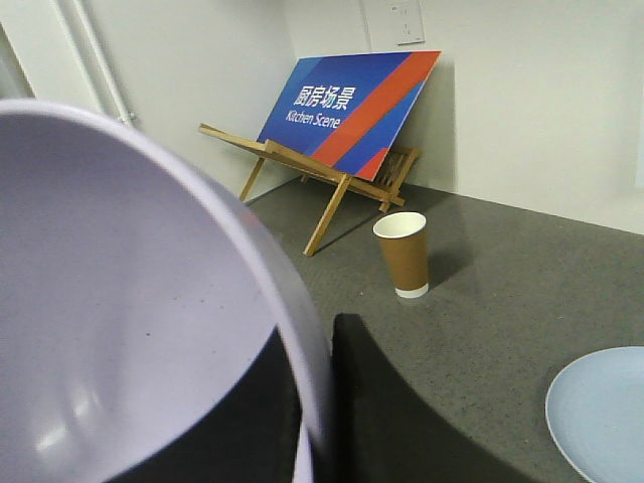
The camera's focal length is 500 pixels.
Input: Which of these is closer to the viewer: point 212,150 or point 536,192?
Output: point 536,192
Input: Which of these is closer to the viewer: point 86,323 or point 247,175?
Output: point 86,323
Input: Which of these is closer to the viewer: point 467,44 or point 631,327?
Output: point 631,327
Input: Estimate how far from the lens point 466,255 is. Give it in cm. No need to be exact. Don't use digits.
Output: ninety-six centimetres
